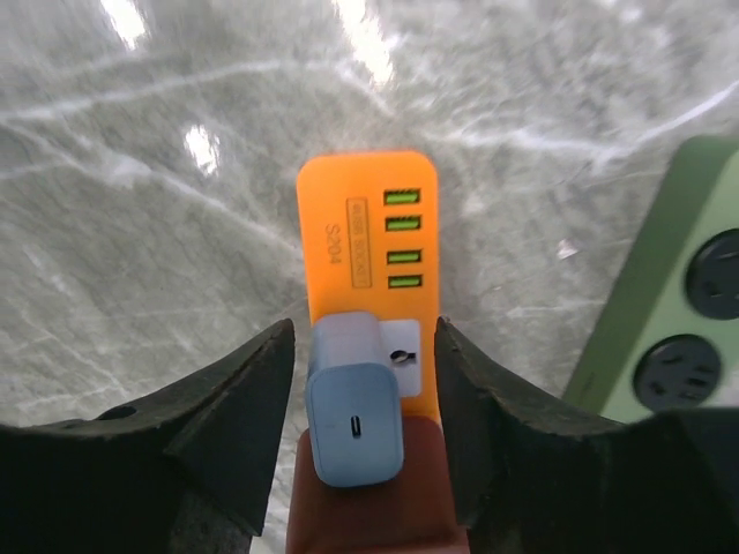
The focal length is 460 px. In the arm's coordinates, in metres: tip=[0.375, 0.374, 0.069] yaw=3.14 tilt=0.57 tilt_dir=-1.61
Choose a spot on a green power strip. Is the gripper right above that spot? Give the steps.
Green power strip: pixel (663, 345)
Where the gripper would land: (361, 330)
Gap right in the image: about 0.119 m
Gap up in the image: about -0.018 m
Image right, in the arm's axes = (cos(yaw), sin(yaw)) = (cos(3.14), sin(3.14)) = (-1.000, 0.002)
Image up, in the arm's axes = (-sin(yaw), cos(yaw)) = (-0.002, -1.000)
Move = gap right * image right + gap up * image up = 0.119 * (-1.000, 0.002) + (-0.018) * (-0.002, -1.000) = (-0.119, 0.018) m
Goal = tip + move = (0.375, 0.374) + (-0.119, 0.018) = (0.256, 0.392) m
Length of the move = sqrt((-0.119)^2 + 0.018^2) = 0.120 m
Lined up (within 0.02 m)? 0.120 >= 0.02, so no
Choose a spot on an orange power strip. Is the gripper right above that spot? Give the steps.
Orange power strip: pixel (367, 207)
Where the gripper would land: (361, 330)
Gap right in the image: about 0.002 m
Gap up in the image: about 0.038 m
Image right, in the arm's axes = (cos(yaw), sin(yaw)) = (cos(3.14), sin(3.14)) = (-1.000, 0.002)
Image up, in the arm's axes = (-sin(yaw), cos(yaw)) = (-0.002, -1.000)
Move = gap right * image right + gap up * image up = 0.002 * (-1.000, 0.002) + 0.038 * (-0.002, -1.000) = (-0.002, -0.038) m
Goal = tip + move = (0.375, 0.374) + (-0.002, -0.038) = (0.373, 0.336) m
Length of the move = sqrt((-0.002)^2 + (-0.038)^2) = 0.038 m
Lined up (within 0.02 m)? 0.038 >= 0.02, so no
